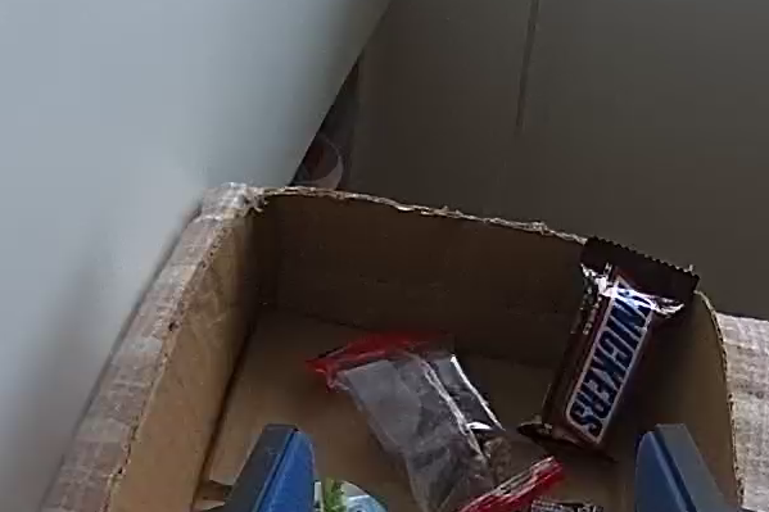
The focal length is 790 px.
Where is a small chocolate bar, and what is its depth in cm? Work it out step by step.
Position in the image: (636, 293)
Edges: (580, 446), (644, 255)
Span in pixels = sqrt((644 - 580)**2 + (446 - 255)**2) = 201 px
Real span ~ 7.0 cm
Distance = focal length * real span / span in pixels = 790 * 7.0 / 201 = 27.5 cm
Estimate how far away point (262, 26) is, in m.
0.370
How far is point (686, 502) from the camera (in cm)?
9.2
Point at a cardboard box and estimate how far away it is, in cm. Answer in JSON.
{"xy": [308, 270], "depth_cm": 28.5}
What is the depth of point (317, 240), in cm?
27.6
